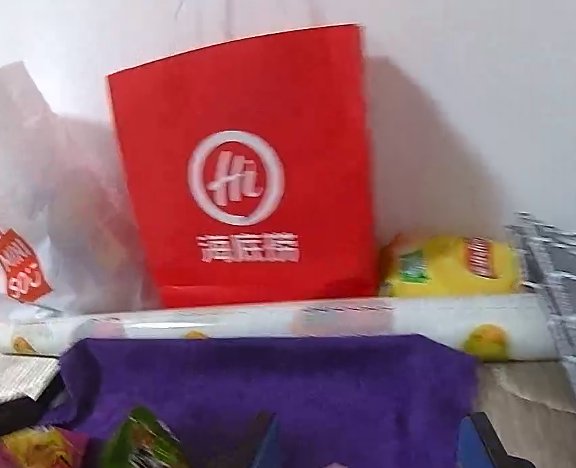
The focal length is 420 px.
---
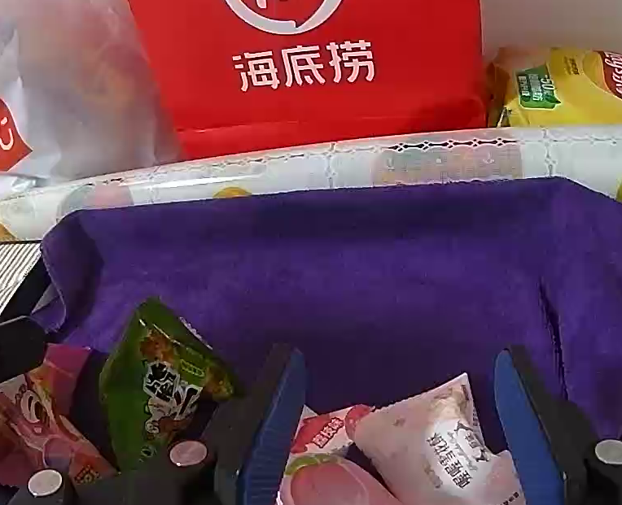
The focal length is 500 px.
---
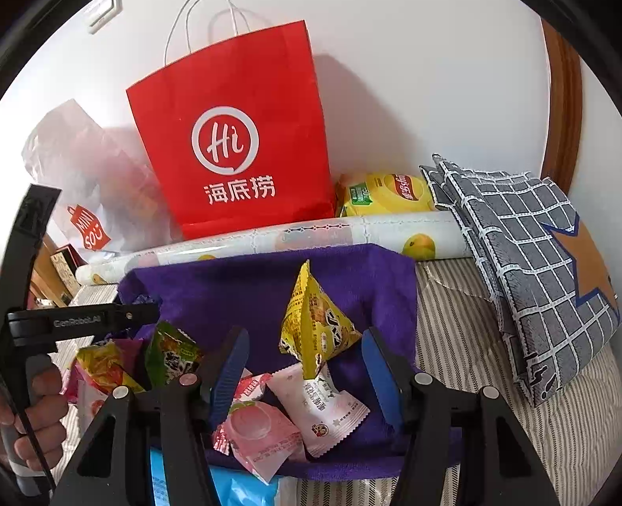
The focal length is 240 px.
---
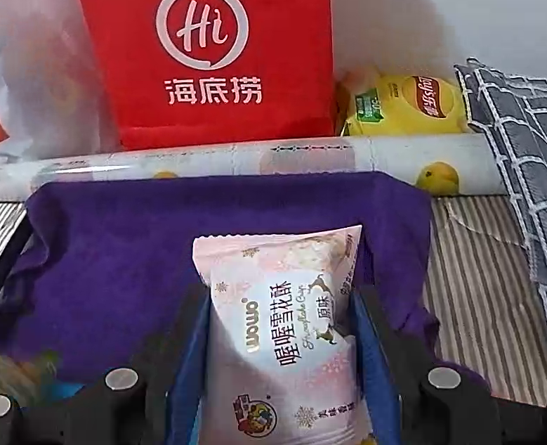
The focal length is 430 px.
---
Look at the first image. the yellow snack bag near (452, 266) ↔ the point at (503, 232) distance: 9.8 cm.
